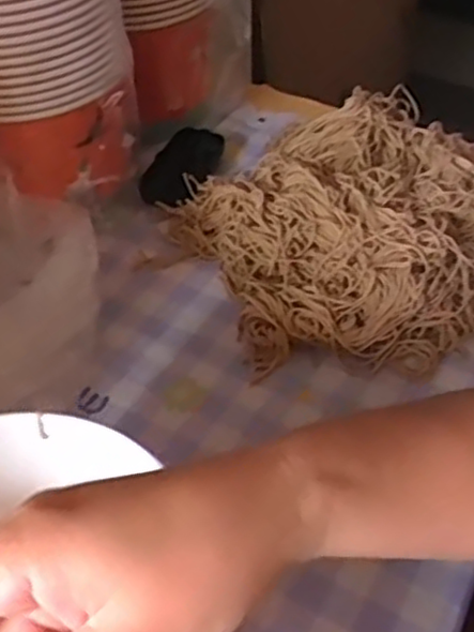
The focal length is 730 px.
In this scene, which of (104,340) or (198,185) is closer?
(104,340)

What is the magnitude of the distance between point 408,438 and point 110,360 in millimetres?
329

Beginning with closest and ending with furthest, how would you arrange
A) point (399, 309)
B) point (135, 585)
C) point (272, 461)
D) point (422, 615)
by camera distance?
point (135, 585), point (272, 461), point (422, 615), point (399, 309)

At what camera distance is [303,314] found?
0.550 meters

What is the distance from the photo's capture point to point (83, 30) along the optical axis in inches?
20.86

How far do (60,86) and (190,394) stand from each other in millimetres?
249

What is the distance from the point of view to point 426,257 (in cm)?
56.0

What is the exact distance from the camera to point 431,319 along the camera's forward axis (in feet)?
1.822

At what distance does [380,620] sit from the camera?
1.381ft

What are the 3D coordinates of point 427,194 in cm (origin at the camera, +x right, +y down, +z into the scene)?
(16.7, -10.7, 62.9)

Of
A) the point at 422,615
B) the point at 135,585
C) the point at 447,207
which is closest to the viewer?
the point at 135,585

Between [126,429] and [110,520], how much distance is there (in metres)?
0.298

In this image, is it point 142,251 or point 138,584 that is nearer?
point 138,584

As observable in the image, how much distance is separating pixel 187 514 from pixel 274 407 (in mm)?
309

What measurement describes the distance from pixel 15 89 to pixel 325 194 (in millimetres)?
251

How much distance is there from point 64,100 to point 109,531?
1.369ft

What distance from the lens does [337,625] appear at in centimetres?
42.1

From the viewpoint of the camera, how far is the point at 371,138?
0.670 meters

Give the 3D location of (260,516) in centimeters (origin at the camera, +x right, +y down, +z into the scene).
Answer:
(0.8, 6.3, 23.3)

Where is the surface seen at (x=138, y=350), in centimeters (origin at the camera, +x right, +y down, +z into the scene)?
(-7.6, 2.7, 57.1)

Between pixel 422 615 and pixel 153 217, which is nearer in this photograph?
pixel 422 615

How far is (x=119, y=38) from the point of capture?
568 millimetres

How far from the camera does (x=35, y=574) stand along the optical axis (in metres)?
0.215
